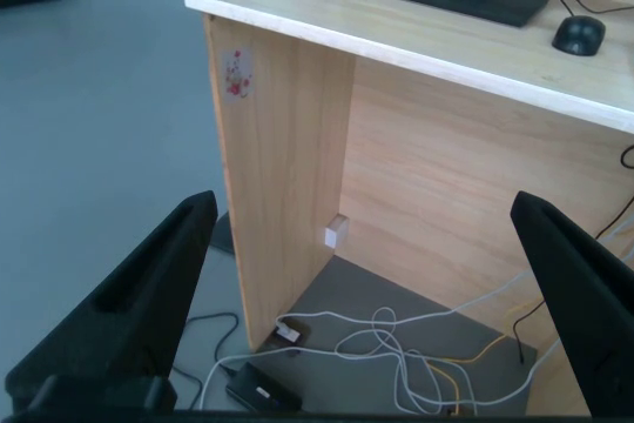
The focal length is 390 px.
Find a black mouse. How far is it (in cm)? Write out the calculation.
Position in the image: (578, 40)
Opposite edges: (559, 28), (602, 42)
Apparent size = √((602 - 559)² + (42 - 28)²) = 45 px
Physical size ≈ 5.0 cm
Depth = focal length × physical size / apparent size = 390 × 5.0 / 45 = 43.3 cm
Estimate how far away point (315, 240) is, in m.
1.156
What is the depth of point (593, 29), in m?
0.448
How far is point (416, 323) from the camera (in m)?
1.202
